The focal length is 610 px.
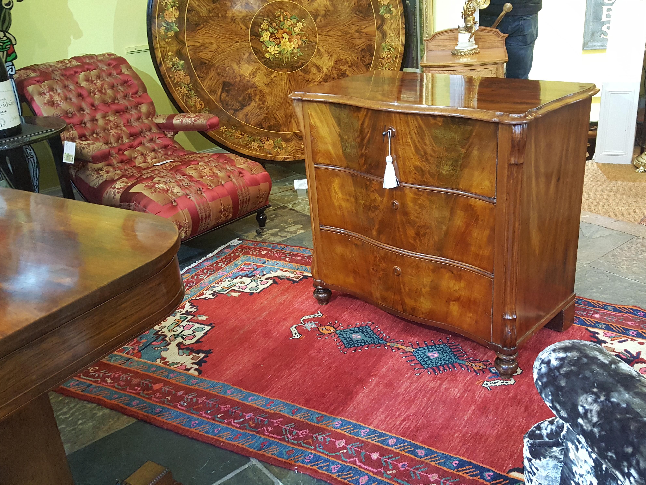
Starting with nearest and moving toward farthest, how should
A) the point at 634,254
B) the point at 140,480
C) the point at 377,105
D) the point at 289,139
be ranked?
the point at 140,480, the point at 377,105, the point at 634,254, the point at 289,139

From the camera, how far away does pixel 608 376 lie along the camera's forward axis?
3.48 ft

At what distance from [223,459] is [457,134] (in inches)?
55.2

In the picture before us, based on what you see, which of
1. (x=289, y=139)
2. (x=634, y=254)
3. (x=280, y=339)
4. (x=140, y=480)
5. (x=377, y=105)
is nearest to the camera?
(x=140, y=480)

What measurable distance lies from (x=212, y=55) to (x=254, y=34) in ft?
1.31

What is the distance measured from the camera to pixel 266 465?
2093 millimetres

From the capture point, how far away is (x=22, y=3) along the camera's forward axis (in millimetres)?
4122

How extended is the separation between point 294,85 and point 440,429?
136 inches

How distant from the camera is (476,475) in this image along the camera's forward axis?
6.36 ft

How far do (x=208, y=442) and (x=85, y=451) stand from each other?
44cm

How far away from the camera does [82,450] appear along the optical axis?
225 centimetres

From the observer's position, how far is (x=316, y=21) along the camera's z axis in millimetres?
4913

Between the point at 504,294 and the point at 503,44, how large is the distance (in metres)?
2.42

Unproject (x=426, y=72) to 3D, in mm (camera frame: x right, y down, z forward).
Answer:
(567, -928, 3339)

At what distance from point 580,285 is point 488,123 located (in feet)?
4.56

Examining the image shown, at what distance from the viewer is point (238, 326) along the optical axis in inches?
117

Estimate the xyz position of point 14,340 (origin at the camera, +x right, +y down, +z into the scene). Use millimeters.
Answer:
(-525, 168, 1072)

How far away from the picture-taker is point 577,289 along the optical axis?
3.04 meters

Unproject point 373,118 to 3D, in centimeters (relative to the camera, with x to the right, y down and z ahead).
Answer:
(20, -49, 242)

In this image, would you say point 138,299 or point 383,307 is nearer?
point 138,299

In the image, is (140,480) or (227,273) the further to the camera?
(227,273)

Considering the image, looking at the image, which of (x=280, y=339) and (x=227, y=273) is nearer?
(x=280, y=339)

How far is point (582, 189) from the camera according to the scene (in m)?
2.50
